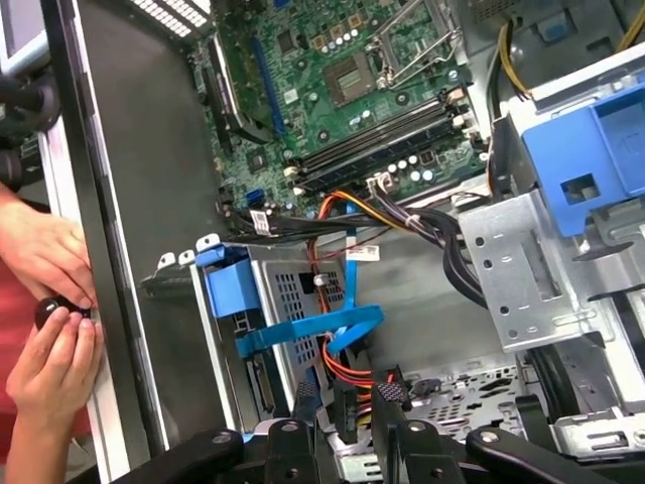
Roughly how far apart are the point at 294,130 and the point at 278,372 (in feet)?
0.77

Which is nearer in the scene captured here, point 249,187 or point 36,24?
point 249,187

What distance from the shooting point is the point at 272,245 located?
32.0 centimetres

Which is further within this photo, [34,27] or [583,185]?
[34,27]

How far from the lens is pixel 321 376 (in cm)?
26.5

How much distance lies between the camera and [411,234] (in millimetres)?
347

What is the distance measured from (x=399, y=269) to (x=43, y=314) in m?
0.42

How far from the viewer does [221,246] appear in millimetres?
236

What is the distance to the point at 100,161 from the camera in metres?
0.26

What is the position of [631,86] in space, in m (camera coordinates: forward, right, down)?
(0.144, 0.113, -0.059)

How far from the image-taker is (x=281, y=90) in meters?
0.39

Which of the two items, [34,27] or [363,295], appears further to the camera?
[34,27]

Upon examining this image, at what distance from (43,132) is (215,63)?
38.8 centimetres

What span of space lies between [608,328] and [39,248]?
1.820ft

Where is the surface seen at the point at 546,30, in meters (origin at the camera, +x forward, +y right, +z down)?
(0.301, 0.172, -0.166)

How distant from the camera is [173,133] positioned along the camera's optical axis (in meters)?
0.36

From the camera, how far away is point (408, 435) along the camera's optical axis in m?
0.11
